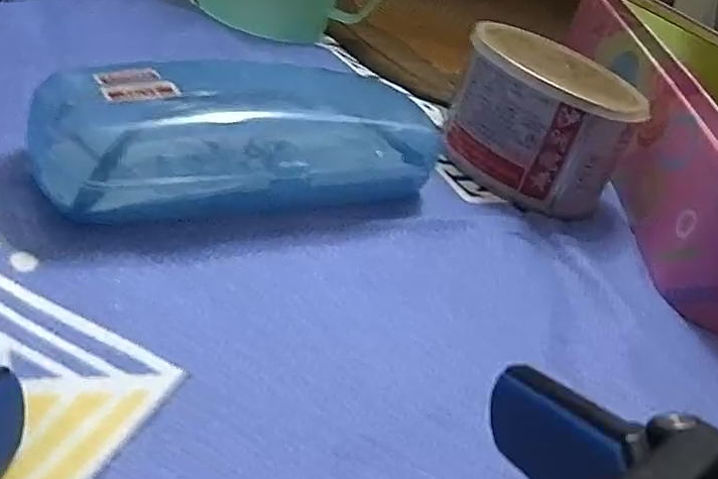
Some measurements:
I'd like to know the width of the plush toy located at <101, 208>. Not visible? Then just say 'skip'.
skip
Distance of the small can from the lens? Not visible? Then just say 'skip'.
28.7 centimetres
